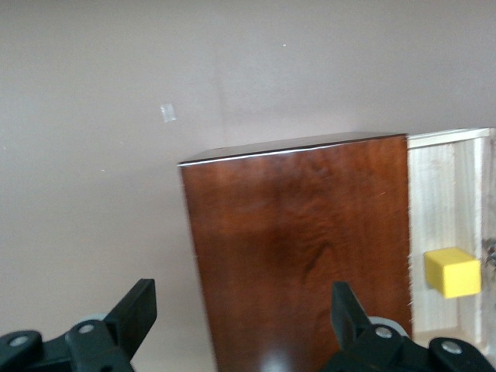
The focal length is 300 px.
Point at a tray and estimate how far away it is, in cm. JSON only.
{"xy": [445, 194], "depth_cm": 42.8}
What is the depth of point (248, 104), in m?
0.526
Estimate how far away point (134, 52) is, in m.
0.513
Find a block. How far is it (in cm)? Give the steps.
Position in the image: (451, 273)
Edges: (450, 247), (455, 298)
Size in the image = √((455 - 450)² + (298 - 247)²) = 51 px
True size ≈ 7.1 cm
Distance from the camera = focal length × true size / size in the image = 300 × 7.1 / 51 = 41.8 cm
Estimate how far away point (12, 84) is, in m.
0.527
